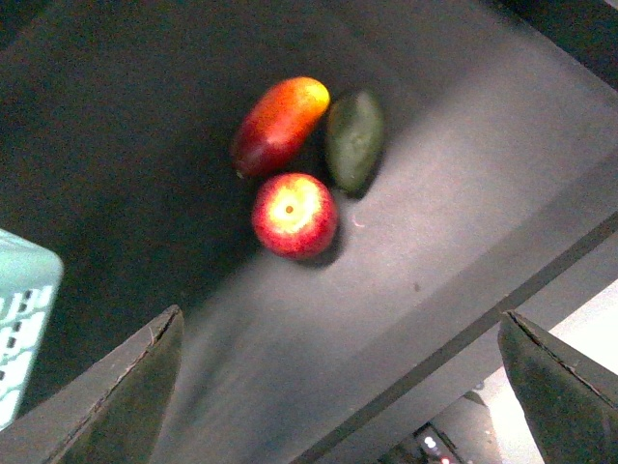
Left or right of the gripper: the elongated maroon-orange fruit at [277, 125]?
left
Estimate the left/right move needed to align the gripper with the dark green fruit at [353, 139]. Use m.
0.03 right
Relative to the gripper, how far over to the left or right is the red apple in m?
0.02 left
What's the depth of the elongated maroon-orange fruit at [277, 125] in this frame in m? Digits only.
0.37
What forward distance along the gripper's axis separates the fingertips from the dark green fruit at [353, 139] in m? Digits only.
0.28
